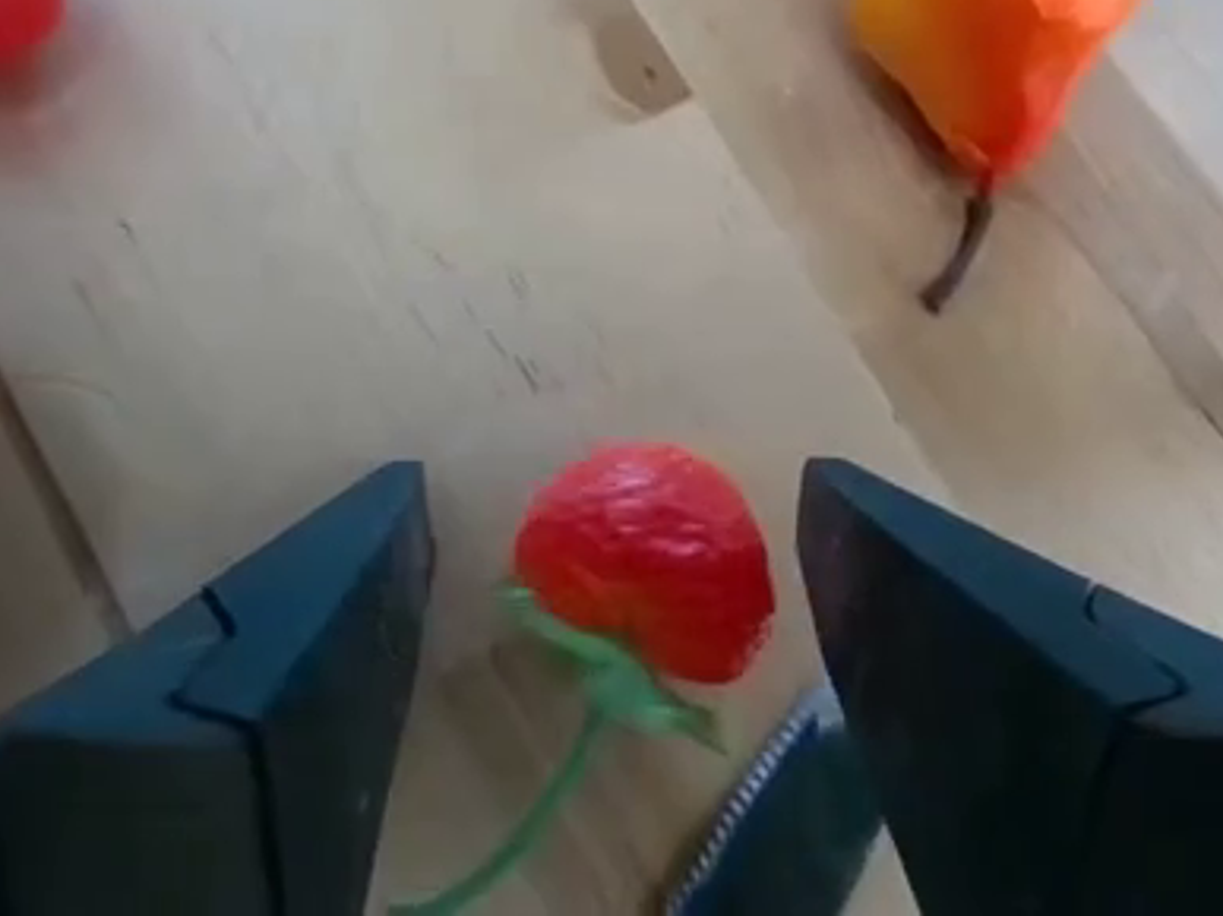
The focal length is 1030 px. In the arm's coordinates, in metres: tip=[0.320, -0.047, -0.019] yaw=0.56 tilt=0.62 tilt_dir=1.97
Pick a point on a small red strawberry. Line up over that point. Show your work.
Small red strawberry: pixel (643, 557)
Where the gripper would land: (635, 521)
Error right in the picture ≈ -0.002 m
Error up in the picture ≈ -0.005 m
Picture right, in the arm's axes = (cos(yaw), sin(yaw)) = (cos(0.56), sin(0.56)) = (0.847, 0.531)
Picture up, in the arm's axes = (-sin(yaw), cos(yaw)) = (-0.531, 0.847)
Move = error right × picture right + error up × picture up = -0.002 × (0.847, 0.531) + (-0.005) × (-0.531, 0.847) = (0.001, -0.005) m
Target = tip + move = (0.320, -0.047) + (0.001, -0.005) = (0.321, -0.052) m
Length of the move = √(0.001² + (-0.005)²) = 0.005 m
Lined up to begin with (within 0.02 m)? 0.005 < 0.02, so yes
